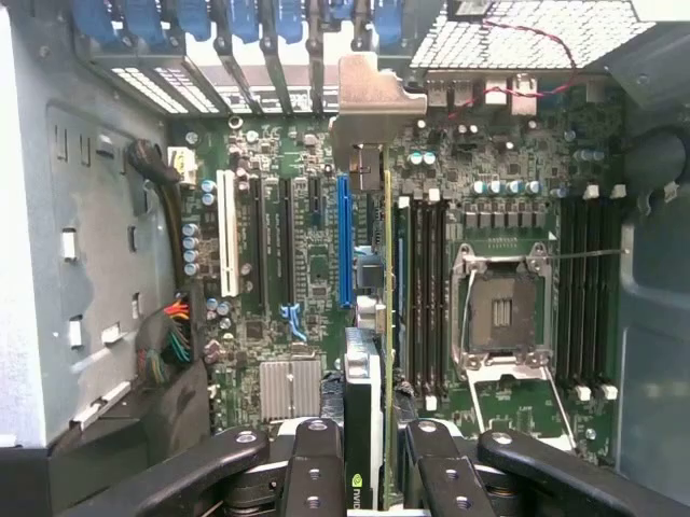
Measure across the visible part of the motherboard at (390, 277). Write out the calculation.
Actual span ~ 31.5 cm
Edges: (190, 280), (616, 274)
Span in the image = sqrt((616 - 190)**2 + (280 - 274)**2) = 426 px
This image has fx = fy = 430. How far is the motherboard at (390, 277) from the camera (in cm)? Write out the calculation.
Depth = focal length * actual span / span in the image = 430 * 31.5 / 426 = 31.8 cm
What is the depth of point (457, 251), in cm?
31.0
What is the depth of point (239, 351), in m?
0.309
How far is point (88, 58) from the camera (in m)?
0.187
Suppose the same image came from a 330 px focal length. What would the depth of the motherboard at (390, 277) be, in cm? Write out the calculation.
Depth = focal length * actual span / span in the image = 330 * 31.5 / 426 = 24.4 cm
